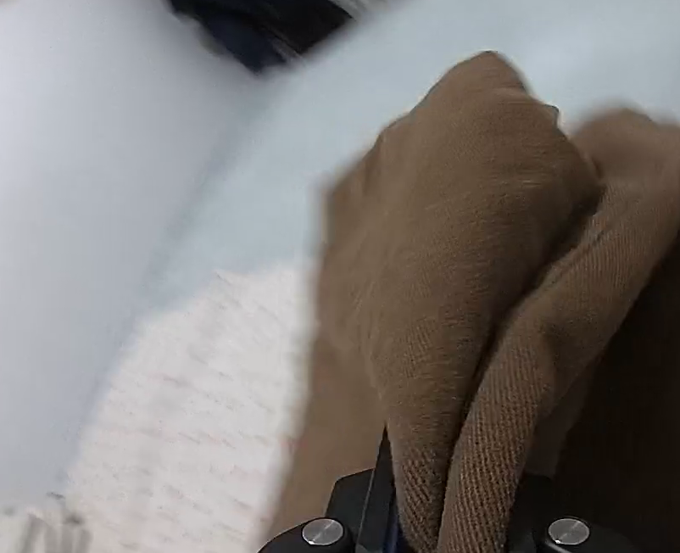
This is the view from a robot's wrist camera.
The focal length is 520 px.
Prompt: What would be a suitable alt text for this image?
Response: A close view of a black gripper holding bunched brown cloth above a pale surface.

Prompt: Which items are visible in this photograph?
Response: Brown fabric, black gripper, white patterned material, pale blue surface, dark object

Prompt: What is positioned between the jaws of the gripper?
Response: A folded portion of brown fabric is between the gripper's jaws.

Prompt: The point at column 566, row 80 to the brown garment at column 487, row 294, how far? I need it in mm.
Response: about 458 mm

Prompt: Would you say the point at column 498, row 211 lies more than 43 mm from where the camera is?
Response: yes

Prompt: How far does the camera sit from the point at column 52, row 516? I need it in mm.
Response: about 660 mm

